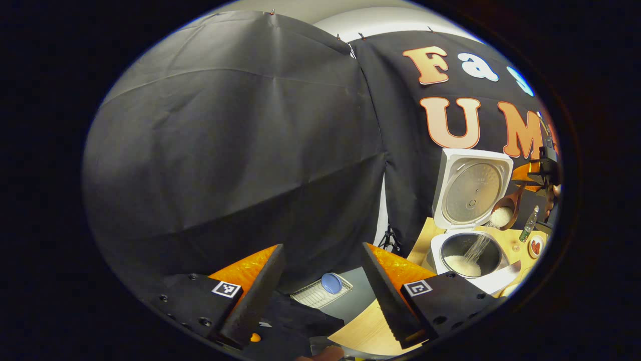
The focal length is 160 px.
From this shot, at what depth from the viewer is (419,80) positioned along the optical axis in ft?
1.885

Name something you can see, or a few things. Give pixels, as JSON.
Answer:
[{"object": "rice cooker", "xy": [468, 250]}]

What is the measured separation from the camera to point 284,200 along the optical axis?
44.7 cm

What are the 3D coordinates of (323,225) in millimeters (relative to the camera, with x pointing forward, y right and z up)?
(668, 13, -211)

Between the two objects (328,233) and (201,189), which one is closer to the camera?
(201,189)

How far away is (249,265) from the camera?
9.8 centimetres

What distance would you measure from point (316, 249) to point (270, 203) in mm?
437

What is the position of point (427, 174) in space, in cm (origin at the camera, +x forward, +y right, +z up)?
(75.3, 60.1, 5.5)

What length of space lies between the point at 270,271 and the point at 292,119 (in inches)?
17.68

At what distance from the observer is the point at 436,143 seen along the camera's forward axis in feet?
2.132

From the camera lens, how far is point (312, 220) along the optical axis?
1.934 feet

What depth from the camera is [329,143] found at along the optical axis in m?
0.566

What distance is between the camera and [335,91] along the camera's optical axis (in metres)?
0.580

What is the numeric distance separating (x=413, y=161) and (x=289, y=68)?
832 millimetres

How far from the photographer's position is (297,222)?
521 millimetres

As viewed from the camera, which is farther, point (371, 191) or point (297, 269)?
point (371, 191)

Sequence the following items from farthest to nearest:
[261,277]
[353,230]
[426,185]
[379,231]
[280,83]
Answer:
[379,231]
[353,230]
[426,185]
[280,83]
[261,277]

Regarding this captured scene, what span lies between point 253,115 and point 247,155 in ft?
0.395
